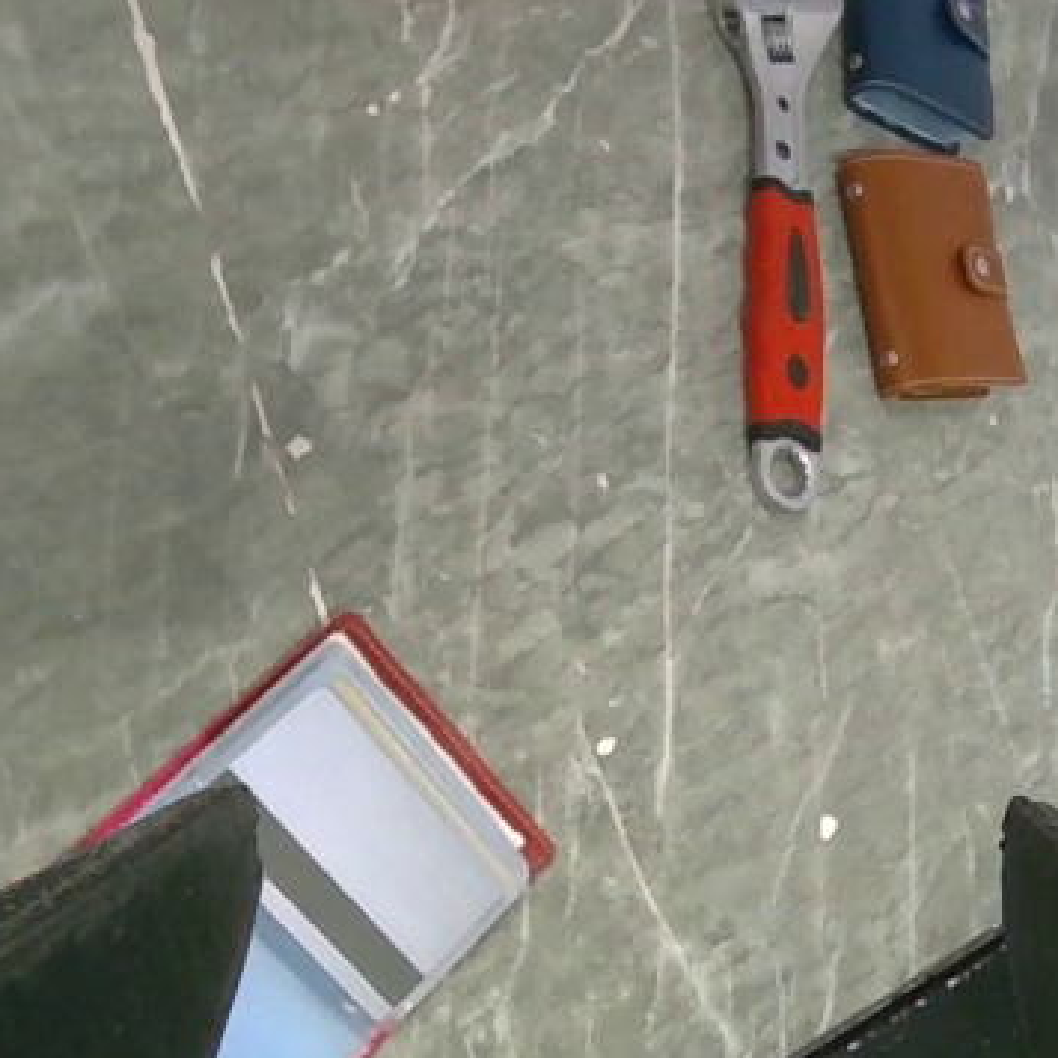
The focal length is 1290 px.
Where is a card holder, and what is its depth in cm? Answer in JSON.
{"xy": [913, 194], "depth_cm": 55.2}
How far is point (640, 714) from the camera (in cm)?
46.0
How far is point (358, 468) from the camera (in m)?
0.41
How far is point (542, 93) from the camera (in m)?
0.47
